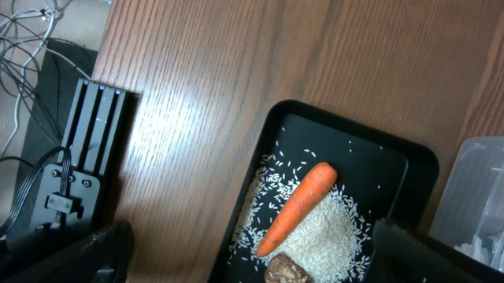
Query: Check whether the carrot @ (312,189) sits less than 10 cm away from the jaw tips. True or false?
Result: False
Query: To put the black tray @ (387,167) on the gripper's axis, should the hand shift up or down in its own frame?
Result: Down
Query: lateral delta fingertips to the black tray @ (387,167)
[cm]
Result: 15.7 cm right
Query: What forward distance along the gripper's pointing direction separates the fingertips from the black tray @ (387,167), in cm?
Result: 18.4 cm
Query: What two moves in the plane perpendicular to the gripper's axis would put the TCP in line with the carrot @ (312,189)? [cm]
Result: 6.4 cm right / 9.6 cm down
